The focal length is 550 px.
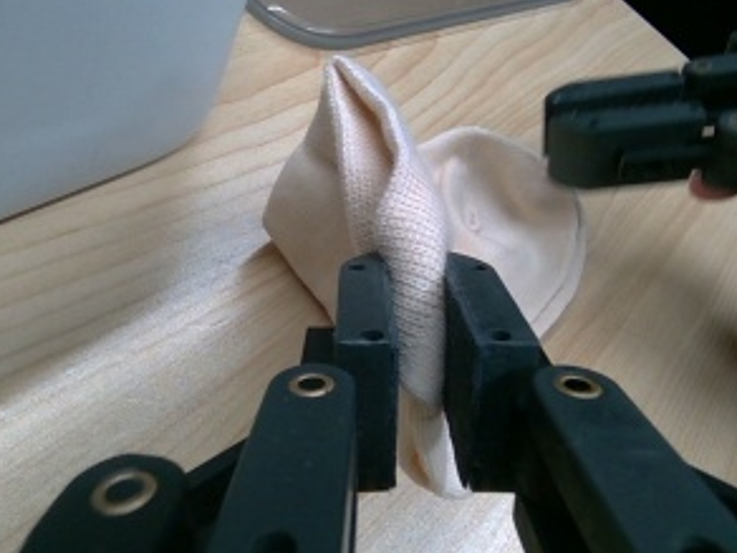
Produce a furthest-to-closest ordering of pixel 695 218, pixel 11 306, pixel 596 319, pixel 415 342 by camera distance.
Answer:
pixel 695 218, pixel 596 319, pixel 11 306, pixel 415 342

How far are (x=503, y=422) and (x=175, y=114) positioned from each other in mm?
126

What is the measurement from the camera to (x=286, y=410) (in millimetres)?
65

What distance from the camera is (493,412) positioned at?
0.251 feet

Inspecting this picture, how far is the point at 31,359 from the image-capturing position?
0.416 ft

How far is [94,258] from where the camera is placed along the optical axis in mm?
146

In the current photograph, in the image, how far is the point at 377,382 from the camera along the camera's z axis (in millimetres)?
76

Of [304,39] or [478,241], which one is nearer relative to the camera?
[478,241]

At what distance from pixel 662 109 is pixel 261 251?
0.402 feet

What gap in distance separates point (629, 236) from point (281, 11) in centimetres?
18.9

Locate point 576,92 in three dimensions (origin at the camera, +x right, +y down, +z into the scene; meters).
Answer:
(0.063, -0.055, 0.164)

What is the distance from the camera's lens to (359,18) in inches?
10.12

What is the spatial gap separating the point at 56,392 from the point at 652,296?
232 millimetres

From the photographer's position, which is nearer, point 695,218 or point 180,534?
point 180,534

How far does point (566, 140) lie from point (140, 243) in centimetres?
12.5

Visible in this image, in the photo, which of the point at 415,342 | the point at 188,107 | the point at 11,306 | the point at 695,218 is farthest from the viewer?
the point at 695,218

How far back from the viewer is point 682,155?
0.15m

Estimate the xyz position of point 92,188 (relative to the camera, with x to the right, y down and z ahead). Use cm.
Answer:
(-8.0, -2.6, 15.6)

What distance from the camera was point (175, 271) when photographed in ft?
0.51

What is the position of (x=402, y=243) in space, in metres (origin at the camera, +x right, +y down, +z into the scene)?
(0.006, -0.006, 0.096)

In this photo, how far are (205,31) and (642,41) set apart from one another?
15.07 inches

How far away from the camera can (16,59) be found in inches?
3.94
